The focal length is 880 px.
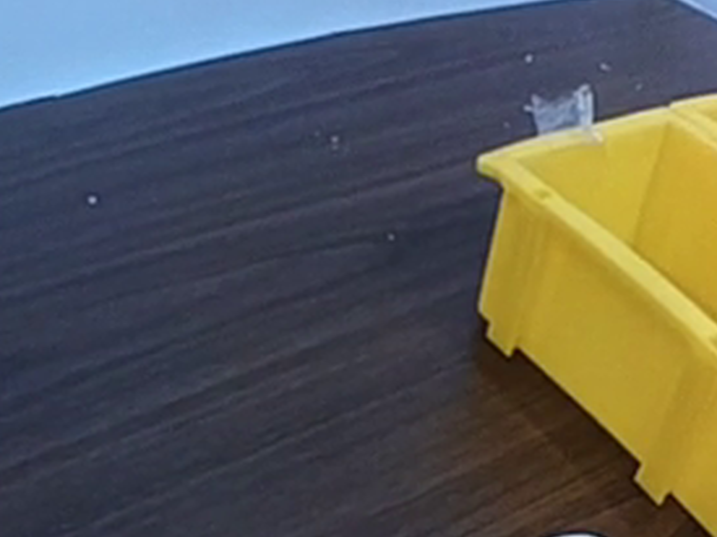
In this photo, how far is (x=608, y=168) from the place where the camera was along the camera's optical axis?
14.56 inches

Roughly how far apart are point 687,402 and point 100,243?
275mm

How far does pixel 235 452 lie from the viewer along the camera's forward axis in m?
0.311

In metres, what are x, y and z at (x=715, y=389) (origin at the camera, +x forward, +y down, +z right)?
(0.261, 0.037, 0.113)

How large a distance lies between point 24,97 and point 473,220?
12.51 inches

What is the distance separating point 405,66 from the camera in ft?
1.962

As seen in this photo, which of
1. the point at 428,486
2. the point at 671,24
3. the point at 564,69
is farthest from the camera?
the point at 671,24

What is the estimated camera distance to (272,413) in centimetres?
32.8

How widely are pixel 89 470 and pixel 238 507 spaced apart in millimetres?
57

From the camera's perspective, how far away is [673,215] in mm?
389

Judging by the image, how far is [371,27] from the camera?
69.6cm

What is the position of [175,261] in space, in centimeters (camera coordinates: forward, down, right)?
(39.9, -0.3, -8.4)

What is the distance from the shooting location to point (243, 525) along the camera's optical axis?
0.935ft

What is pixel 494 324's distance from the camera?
359mm

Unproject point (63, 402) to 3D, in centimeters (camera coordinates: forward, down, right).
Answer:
(32.5, 5.1, -11.4)

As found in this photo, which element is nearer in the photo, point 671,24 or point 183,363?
point 183,363

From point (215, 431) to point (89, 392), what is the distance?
0.055m

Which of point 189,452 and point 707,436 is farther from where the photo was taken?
point 189,452

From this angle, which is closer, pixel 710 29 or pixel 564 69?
pixel 564 69

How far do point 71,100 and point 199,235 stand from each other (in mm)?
179

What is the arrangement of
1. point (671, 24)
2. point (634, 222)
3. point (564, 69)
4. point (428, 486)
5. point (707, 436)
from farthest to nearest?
point (671, 24), point (564, 69), point (634, 222), point (428, 486), point (707, 436)

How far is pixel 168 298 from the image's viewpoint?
1.246ft

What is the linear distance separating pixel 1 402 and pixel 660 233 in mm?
300
